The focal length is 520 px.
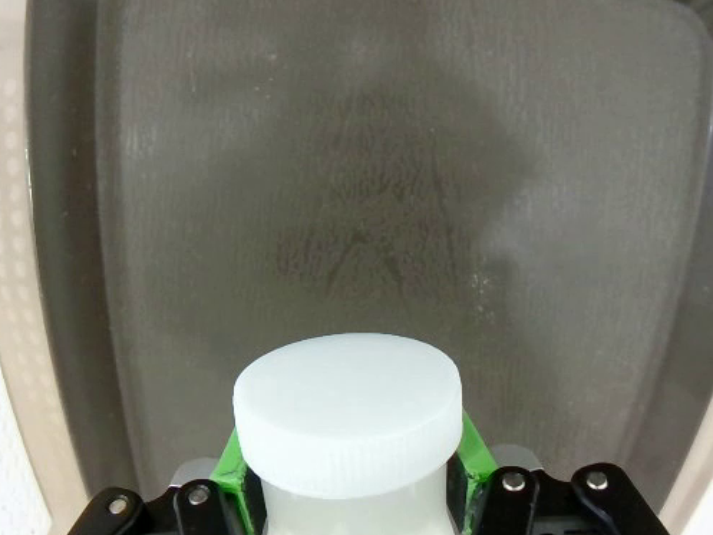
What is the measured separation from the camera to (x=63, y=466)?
0.241 m

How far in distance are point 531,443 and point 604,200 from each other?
116mm

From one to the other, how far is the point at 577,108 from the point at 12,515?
1.100 feet

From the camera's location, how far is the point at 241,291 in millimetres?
202

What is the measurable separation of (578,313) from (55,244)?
208 mm

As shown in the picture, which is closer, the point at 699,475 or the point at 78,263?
the point at 78,263

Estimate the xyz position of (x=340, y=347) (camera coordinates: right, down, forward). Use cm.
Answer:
(-0.4, 2.2, 14.0)

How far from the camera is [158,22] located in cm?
16.9

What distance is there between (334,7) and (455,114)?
0.057 metres

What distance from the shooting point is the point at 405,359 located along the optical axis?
0.132 m

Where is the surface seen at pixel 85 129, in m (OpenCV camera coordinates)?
(-0.102, -0.054, 0.175)

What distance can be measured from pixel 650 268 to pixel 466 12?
126 mm

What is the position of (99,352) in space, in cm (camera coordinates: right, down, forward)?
(-11.0, 3.5, 20.2)

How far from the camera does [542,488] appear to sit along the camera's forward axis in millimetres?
100

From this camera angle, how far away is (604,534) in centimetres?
8.4

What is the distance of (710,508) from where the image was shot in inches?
8.98

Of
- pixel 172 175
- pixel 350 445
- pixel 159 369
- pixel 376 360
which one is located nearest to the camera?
pixel 350 445

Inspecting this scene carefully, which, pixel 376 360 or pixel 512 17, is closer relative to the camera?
pixel 376 360

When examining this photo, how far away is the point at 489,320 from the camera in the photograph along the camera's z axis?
0.204 meters

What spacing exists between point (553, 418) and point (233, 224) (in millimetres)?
163

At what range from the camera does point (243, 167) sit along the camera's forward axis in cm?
18.7

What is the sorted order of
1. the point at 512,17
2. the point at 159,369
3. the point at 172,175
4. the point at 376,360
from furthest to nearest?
the point at 159,369 > the point at 172,175 > the point at 512,17 > the point at 376,360

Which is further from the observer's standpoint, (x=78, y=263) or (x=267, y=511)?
(x=78, y=263)
